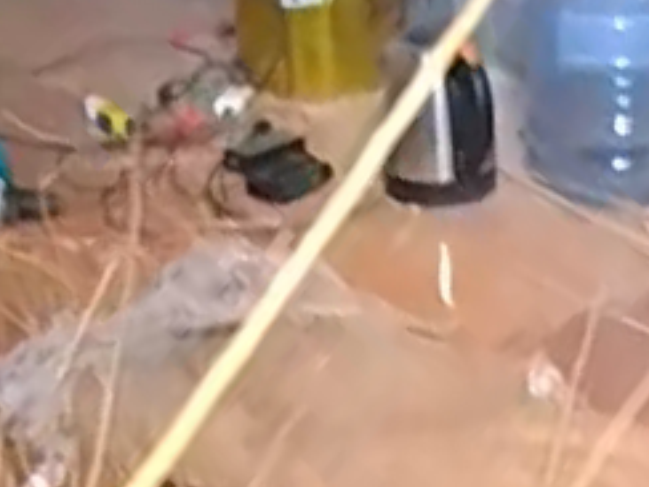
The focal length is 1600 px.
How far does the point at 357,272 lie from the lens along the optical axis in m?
1.92

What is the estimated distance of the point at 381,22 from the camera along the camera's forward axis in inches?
89.57

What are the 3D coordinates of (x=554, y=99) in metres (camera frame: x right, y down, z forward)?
(0.279, -0.174, 1.920)

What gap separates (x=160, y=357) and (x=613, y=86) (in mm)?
642

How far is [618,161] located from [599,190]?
4.3 cm

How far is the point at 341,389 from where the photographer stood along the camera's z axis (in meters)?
1.35

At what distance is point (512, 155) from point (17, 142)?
0.70m

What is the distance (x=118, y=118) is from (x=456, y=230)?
0.55 metres

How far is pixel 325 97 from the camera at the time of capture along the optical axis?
223.1 centimetres

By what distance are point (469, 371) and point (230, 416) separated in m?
0.23

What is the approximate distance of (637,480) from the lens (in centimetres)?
122.2

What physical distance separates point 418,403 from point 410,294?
0.60 m

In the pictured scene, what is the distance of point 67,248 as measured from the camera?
1837mm

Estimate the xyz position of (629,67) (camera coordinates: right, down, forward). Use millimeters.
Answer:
(352, -203, 1824)

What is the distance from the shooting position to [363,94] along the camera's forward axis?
2231 mm

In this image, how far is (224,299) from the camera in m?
1.56

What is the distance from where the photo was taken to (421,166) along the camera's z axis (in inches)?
75.54

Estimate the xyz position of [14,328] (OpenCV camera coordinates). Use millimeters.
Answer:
(-332, 90, 1756)
